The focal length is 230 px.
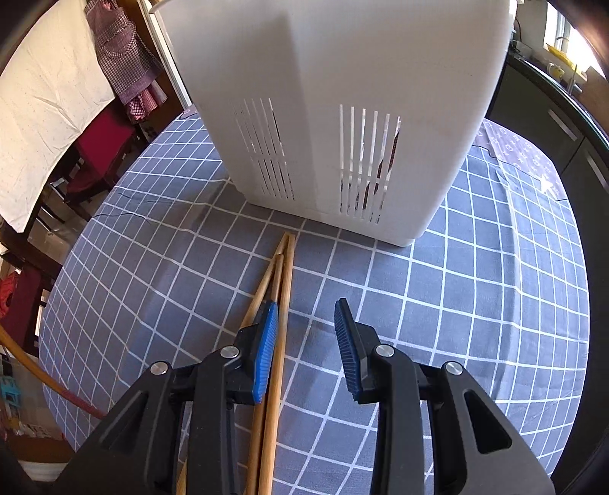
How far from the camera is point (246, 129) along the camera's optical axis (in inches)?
4.12

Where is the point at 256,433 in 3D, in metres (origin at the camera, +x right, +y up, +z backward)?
(-0.027, -0.105, -0.103)

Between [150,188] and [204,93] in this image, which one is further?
[150,188]

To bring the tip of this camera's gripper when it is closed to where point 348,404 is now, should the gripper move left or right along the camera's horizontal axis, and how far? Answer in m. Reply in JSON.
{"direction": "right", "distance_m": 0.025}

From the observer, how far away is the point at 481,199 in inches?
6.27

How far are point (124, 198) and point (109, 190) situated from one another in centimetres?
106.7

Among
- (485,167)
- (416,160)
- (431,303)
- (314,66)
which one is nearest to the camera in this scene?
(314,66)

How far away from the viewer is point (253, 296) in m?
0.15

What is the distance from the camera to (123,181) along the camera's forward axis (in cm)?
23.6

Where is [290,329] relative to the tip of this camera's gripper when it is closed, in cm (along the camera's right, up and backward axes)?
(-0.8, -1.0, -0.6)

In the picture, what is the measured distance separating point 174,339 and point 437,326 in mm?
174

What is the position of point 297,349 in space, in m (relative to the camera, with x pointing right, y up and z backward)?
(-0.003, -0.057, -0.129)

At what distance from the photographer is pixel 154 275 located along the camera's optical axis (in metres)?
0.16

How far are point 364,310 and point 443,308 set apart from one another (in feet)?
0.17

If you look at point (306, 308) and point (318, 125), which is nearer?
point (318, 125)

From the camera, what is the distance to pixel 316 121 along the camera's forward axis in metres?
0.09

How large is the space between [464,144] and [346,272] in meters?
0.10

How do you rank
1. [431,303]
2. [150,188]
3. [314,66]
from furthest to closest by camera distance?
1. [150,188]
2. [431,303]
3. [314,66]

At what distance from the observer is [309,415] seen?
0.360 ft

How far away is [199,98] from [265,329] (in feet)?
0.39

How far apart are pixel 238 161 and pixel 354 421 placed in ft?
0.56

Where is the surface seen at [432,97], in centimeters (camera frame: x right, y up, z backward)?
(4.2, 5.0, -5.5)

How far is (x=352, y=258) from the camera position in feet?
0.49

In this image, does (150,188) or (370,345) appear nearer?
(370,345)

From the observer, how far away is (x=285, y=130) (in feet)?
0.32

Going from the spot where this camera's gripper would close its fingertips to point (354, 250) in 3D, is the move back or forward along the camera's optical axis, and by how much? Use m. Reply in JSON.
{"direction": "forward", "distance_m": 0.024}

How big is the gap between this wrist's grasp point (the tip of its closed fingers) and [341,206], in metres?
0.07
